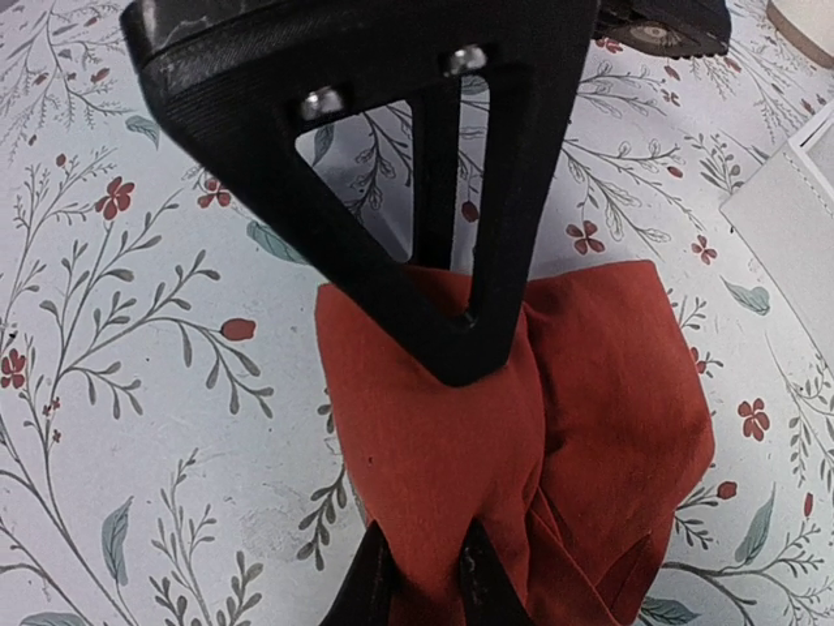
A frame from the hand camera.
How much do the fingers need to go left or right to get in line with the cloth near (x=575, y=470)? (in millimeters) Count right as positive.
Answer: +42
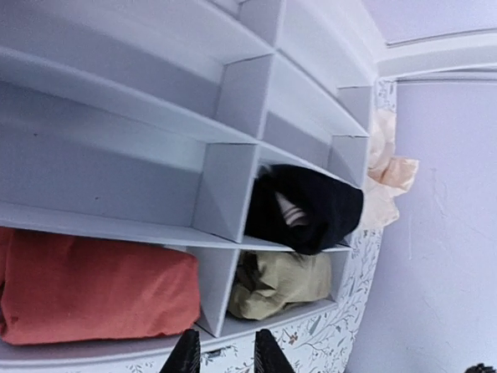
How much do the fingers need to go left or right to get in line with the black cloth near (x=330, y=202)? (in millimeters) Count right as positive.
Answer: +70
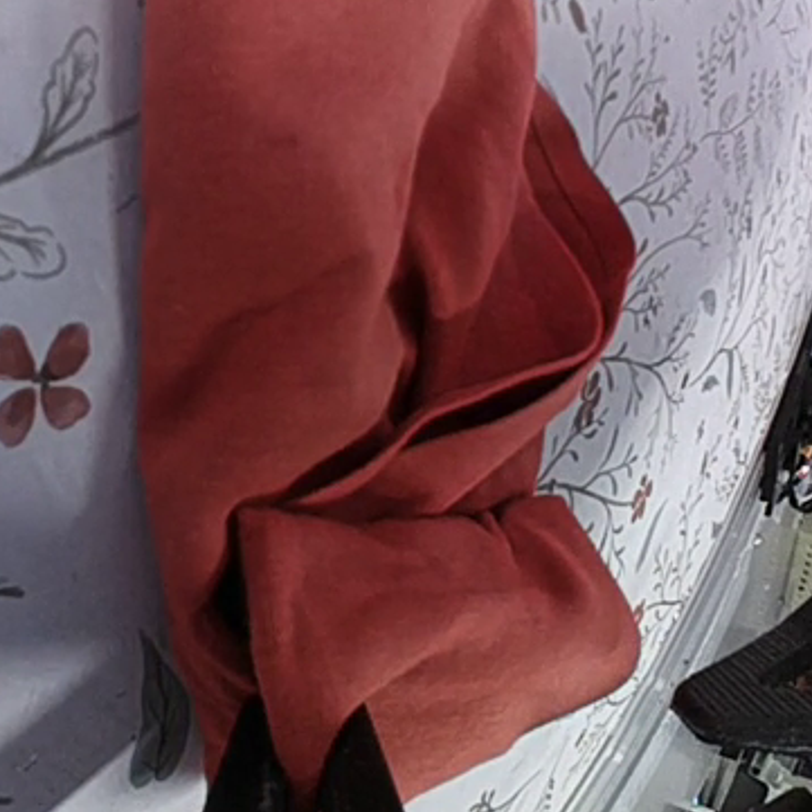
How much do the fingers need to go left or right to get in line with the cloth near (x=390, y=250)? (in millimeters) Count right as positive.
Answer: +10
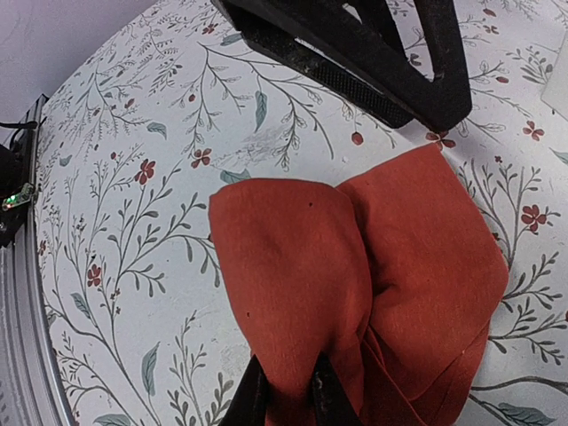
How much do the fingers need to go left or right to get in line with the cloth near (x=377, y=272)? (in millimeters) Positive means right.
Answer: +33
